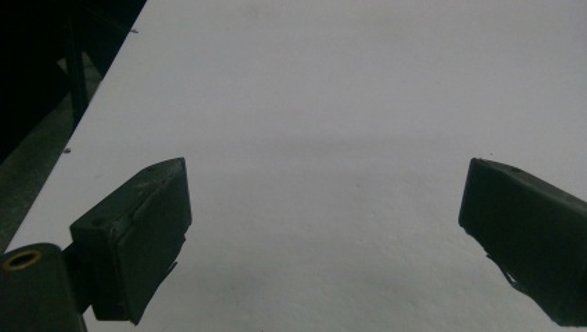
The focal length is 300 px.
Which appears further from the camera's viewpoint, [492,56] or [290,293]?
[492,56]

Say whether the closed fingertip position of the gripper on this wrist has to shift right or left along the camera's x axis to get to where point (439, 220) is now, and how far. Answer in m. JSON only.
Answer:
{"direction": "right", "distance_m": 0.055}

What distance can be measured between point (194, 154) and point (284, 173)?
2.01 inches

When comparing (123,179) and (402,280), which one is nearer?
(402,280)

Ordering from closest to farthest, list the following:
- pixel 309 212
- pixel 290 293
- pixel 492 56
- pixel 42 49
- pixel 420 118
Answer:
pixel 290 293, pixel 309 212, pixel 420 118, pixel 492 56, pixel 42 49

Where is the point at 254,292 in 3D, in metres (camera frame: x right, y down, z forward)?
(-0.015, 0.049, 0.117)

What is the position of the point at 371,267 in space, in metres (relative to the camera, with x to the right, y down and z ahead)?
(0.032, 0.041, 0.122)

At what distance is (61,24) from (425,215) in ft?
3.06

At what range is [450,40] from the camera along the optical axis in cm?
22.5

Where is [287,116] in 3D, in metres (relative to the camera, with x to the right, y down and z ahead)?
(-0.004, -0.029, 0.178)

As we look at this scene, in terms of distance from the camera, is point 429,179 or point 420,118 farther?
point 420,118

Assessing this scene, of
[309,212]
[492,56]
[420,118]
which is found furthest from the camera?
[492,56]

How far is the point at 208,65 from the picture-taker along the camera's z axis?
0.702 ft

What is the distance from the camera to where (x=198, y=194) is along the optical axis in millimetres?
147

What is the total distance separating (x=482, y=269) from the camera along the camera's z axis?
0.12 m

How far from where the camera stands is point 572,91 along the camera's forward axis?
7.29 inches

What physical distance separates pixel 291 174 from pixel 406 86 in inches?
3.99

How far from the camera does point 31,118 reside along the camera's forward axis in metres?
0.77

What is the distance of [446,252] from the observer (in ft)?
0.41

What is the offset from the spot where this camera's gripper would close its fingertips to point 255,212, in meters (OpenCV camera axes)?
(-0.028, 0.019, 0.028)

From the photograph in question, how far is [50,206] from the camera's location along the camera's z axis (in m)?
0.14

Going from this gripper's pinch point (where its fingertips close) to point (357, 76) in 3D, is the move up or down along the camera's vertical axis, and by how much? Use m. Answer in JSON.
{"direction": "up", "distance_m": 0.062}

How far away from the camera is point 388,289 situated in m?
0.12

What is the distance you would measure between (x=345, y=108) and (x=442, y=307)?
4.52 inches

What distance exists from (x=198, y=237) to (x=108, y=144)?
85 millimetres

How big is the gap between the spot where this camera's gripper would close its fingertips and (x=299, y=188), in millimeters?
37

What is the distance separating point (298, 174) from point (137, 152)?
90 millimetres
